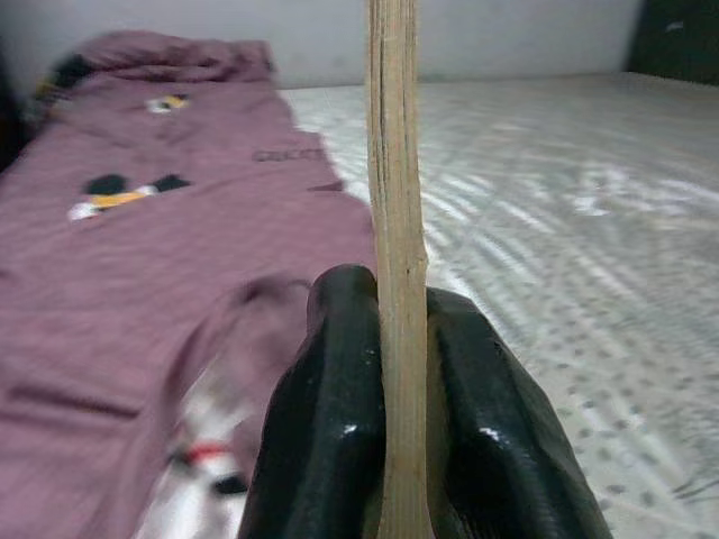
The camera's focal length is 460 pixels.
<question>How far is the spot at pixel column 247, row 310 from me, looking through this camera? A rough figure will do.</question>
<answer>34 cm.</answer>
<question>Estimate how far from the lens the spot at pixel column 356, row 164 is. A rough figure will do.</question>
<answer>71 cm.</answer>
<question>Quick one: depth of the spot at pixel column 167, row 277? A rough figure will do.</question>
<answer>39 cm.</answer>
<question>How much farther away does the spot at pixel column 29, row 195 sit than the spot at pixel column 552, row 334? A rough figure will do.</question>
<answer>20 cm.</answer>
<question>Camera-wise, the spot at pixel column 606, row 453 or the spot at pixel column 611, row 322, which is closer?</question>
<answer>The spot at pixel column 606, row 453.</answer>
<question>Distance from the spot at pixel column 247, row 310 to the spot at pixel column 552, row 334? A rough figure will do.</question>
<answer>23 cm.</answer>
<question>Roughly how far is the spot at pixel column 611, row 322 from the spot at pixel column 606, row 453 in the actual scene? A rough figure will do.</question>
<answer>14 cm.</answer>
